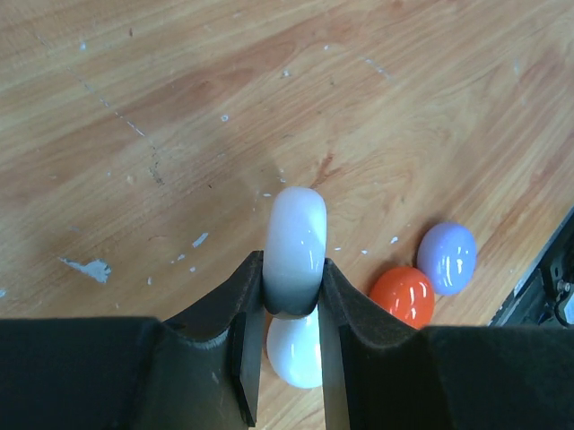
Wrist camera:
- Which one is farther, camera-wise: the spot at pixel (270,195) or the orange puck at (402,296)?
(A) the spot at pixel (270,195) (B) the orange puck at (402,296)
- (B)
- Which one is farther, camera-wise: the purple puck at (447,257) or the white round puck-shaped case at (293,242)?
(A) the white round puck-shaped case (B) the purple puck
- (B)
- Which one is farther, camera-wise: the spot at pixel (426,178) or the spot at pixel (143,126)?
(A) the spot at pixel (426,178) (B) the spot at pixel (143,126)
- (A)
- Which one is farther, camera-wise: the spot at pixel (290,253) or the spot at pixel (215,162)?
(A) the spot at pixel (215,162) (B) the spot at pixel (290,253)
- (A)
